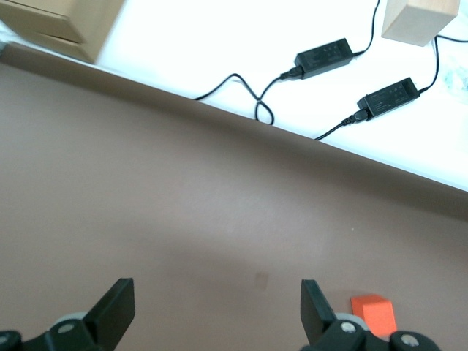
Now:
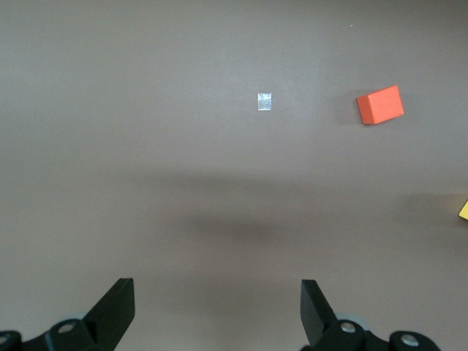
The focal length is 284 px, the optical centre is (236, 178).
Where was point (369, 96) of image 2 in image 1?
[364, 305]
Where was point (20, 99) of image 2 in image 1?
[21, 223]
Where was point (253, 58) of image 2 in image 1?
[258, 238]
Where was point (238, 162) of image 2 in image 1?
[221, 339]
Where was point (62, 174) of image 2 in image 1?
[30, 309]
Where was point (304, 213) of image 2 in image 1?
out of view
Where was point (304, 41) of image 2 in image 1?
[308, 233]
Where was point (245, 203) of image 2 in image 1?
out of view
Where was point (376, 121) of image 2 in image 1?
hidden
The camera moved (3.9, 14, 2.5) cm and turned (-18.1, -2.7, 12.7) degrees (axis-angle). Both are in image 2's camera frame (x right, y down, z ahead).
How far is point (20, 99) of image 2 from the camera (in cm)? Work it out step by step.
Same point in image 1: (21, 223)
Lens distortion: small
With the camera's turn undone = (21, 223) rotated by (18.1, 2.7, -12.7) degrees = (51, 176)
Disparity in y = 176 - 99 = 77 px
Pixels from centre = 176 - 178 = -2 px
Depth = (focal length * move down - pixels from centre * move ahead) / disparity = (284 * 14 - (-2) * 2.5) / 77 = (3976 - (-5)) / 77 = 3981 / 77 = 51.7 cm
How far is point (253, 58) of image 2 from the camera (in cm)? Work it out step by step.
Same point in image 1: (258, 238)
Lens distortion: small
With the camera's turn undone = (258, 238) rotated by (18.1, 2.7, -12.7) degrees = (274, 140)
Disparity in y = 140 - 58 = 82 px
Pixels from centre = 140 - 178 = -38 px
Depth = (focal length * move down - pixels from centre * move ahead) / disparity = (284 * 14 - (-38) * 2.5) / 82 = (3976 - (-95)) / 82 = 4071 / 82 = 49.6 cm
